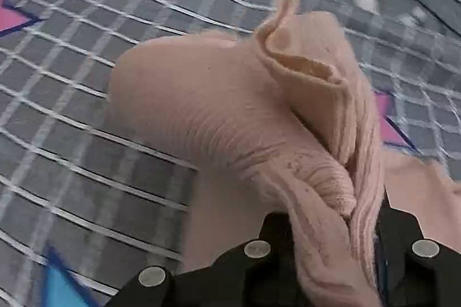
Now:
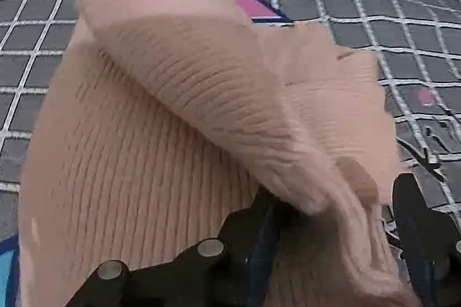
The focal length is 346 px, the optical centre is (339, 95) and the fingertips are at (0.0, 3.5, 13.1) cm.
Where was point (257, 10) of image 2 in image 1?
[389, 133]
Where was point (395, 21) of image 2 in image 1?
out of view
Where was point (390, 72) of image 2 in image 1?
out of view
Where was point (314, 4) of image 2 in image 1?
[433, 136]
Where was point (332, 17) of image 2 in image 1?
[446, 152]
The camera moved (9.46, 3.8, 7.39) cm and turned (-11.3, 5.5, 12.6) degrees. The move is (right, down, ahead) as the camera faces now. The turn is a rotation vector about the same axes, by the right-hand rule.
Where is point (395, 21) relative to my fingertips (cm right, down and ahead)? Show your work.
Same point in image 1: out of view, so can't triangulate
Depth ≈ 33.8 cm
Right of the camera ≈ 5.7 cm
Down from the camera ≈ -7.5 cm
From the fingertips = (right, down, depth) - fingertips = (5.7, -7.5, 33.8) - (0.0, 3.5, 13.1) = (5.7, -11.0, 20.7) cm
If I closed now, would that point be between the fingertips? no
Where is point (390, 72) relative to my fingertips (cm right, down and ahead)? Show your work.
Same point in image 1: out of view, so can't triangulate
Depth ≈ 28.8 cm
Right of the camera = (x - centre x) * depth / focal length = (390 - 339) * 28.8 / 346 = 4.2 cm
Down from the camera = (y - centre y) * depth / focal length = (72 - 95) * 28.8 / 346 = -1.9 cm
From the fingertips = (right, down, depth) - fingertips = (4.2, -1.9, 28.8) - (0.0, 3.5, 13.1) = (4.2, -5.4, 15.7) cm
If I closed now, would that point be between the fingertips? no
